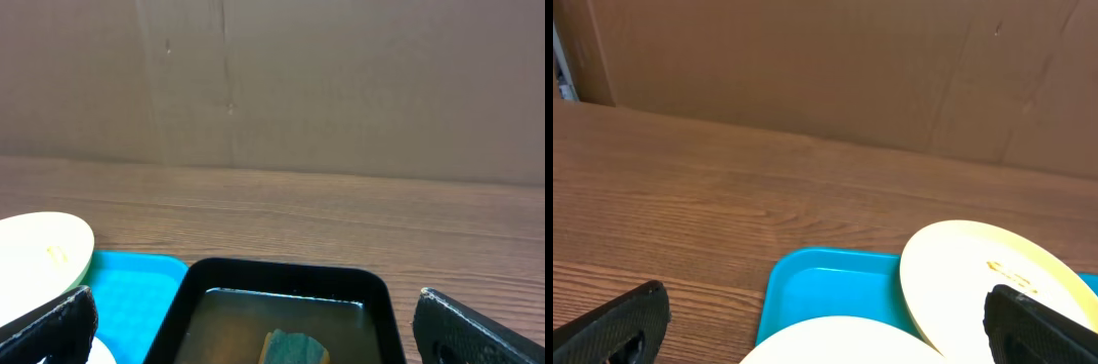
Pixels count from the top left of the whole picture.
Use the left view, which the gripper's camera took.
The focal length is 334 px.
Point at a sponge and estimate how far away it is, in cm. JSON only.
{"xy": [295, 348], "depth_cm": 27.1}
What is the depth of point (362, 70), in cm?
51.8
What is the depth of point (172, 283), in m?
0.359
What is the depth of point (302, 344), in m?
0.273
